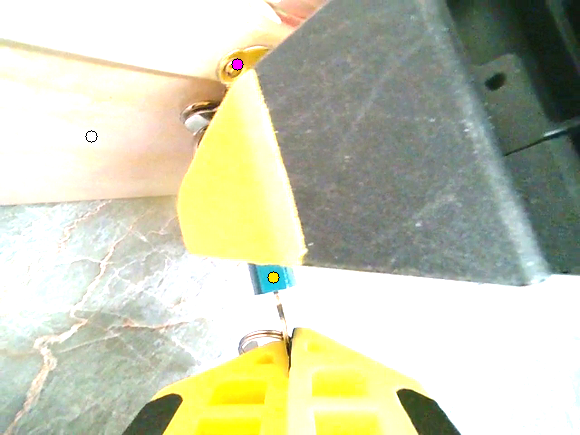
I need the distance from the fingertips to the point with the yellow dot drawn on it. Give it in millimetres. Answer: 23 millimeters
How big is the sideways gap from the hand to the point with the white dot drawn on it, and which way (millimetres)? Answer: Left: 52 millimeters
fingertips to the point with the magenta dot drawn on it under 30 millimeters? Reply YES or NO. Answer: NO
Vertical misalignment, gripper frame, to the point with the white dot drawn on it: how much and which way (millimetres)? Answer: Up: 51 millimeters
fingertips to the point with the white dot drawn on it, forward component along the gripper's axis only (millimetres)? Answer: 22 millimeters
